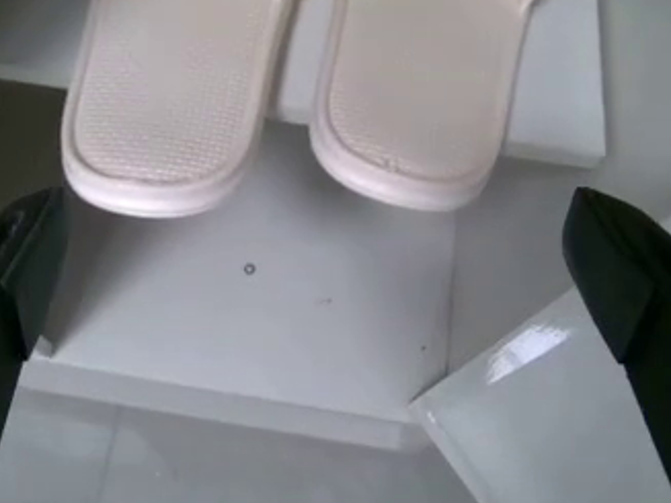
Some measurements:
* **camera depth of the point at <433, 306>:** 46.8 centimetres.
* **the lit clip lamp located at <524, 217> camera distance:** Not in view.
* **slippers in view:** Yes.
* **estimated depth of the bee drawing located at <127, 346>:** Not in view.
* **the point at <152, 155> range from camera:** 24.1 centimetres.
